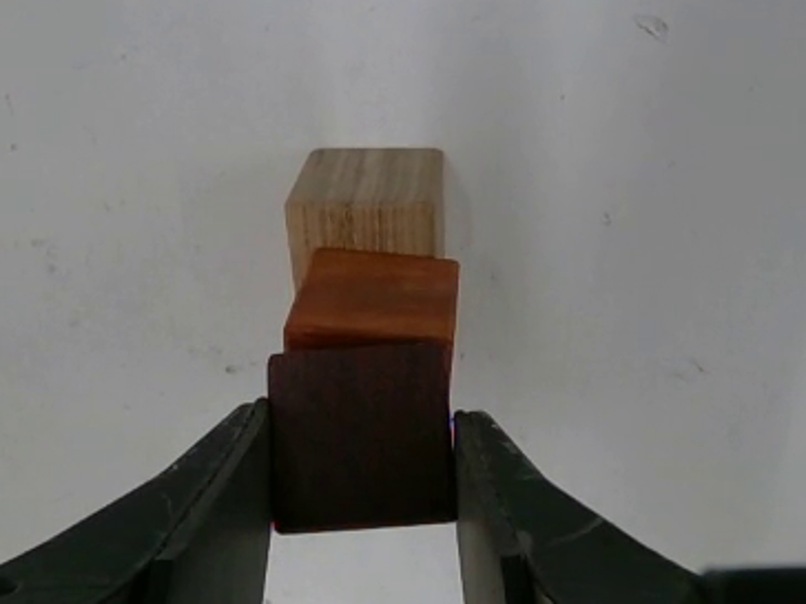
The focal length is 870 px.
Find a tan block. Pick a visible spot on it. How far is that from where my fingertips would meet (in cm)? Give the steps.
Where the fingertips would meet: pixel (361, 427), depth ≈ 14.9 cm
Tan block: pixel (357, 198), depth ≈ 17.0 cm
Ahead = object depth - fingertip depth = 17.0 - 14.9 = 2.1 cm
Right of the fingertips ≈ -0.2 cm
Down from the fingertips ≈ -4.3 cm
Straight-line distance = √(ahead² + right² + down²) = √(2.1² + (-0.2)² + (-4.3)²) = 4.8 cm
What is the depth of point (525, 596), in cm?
7.3
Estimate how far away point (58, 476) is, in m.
0.26
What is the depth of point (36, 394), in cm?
24.1
